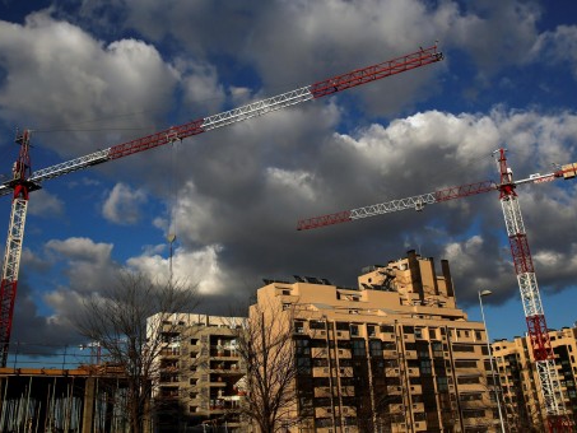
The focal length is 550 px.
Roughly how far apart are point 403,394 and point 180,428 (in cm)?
3193

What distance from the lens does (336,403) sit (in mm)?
72765

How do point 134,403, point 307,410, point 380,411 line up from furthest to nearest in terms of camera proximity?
point 380,411
point 307,410
point 134,403

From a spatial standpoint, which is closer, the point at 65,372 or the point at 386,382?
the point at 65,372

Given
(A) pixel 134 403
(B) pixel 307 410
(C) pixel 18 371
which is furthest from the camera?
(B) pixel 307 410

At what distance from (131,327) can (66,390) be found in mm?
13881

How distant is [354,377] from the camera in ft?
250

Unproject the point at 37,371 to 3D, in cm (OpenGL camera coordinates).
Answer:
(-1545, -954, -3360)

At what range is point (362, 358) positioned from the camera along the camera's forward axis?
78.3m

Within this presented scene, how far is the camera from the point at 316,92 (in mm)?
69578

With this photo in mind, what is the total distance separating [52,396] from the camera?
35.3 m

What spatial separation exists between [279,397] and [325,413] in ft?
141

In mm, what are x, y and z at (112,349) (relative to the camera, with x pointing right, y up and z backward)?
(-8828, -6698, -27439)

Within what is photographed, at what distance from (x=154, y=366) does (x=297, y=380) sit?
40840 millimetres

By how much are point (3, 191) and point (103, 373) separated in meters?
54.6

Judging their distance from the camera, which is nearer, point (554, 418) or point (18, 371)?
point (18, 371)

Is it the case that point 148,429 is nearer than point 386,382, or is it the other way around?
point 148,429

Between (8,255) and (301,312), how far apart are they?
130 feet

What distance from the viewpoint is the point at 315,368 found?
240 ft

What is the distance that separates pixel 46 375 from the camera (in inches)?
1334

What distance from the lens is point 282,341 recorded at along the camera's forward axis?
34372 millimetres

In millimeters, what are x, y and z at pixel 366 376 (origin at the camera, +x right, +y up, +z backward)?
(10987, -22580, -77155)

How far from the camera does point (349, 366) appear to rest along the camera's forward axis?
76335 mm
